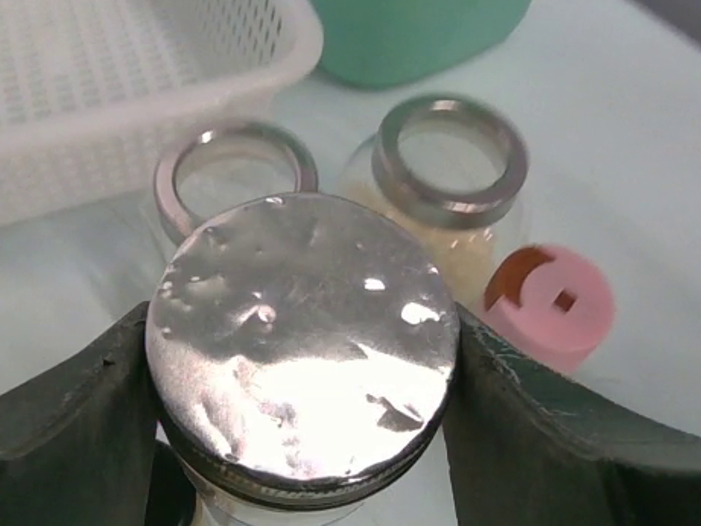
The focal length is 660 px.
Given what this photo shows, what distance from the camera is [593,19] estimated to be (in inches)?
20.63

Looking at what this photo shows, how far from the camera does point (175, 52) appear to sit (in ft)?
1.457

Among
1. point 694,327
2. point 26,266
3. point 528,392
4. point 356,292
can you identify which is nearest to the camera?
point 528,392

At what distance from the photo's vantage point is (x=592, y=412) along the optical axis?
89 mm

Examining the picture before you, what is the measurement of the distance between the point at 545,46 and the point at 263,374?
45.8cm

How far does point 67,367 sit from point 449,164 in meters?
0.217

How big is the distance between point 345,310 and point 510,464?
38 millimetres

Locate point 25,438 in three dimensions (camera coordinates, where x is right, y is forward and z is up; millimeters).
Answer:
(-39, 76, -21)

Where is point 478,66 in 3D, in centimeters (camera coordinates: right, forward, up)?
(9.3, 47.9, 14.4)

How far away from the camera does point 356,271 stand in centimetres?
12.4

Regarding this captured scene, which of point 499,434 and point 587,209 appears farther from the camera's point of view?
point 587,209

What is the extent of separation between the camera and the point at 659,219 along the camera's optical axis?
16.64 inches

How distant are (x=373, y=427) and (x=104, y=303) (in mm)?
271

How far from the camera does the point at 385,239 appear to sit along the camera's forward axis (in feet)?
0.420

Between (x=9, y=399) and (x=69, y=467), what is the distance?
0.60 inches

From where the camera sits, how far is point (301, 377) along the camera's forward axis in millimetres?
113

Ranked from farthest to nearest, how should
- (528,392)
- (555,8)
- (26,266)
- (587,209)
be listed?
(555,8) → (587,209) → (26,266) → (528,392)

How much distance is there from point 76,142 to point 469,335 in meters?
0.216

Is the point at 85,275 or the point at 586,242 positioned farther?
the point at 586,242

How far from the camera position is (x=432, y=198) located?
0.909 ft

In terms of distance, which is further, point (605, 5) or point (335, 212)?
point (605, 5)

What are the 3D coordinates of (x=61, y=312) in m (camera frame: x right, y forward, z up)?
(-0.154, 0.340, -0.026)

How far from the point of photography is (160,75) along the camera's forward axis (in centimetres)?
43.1
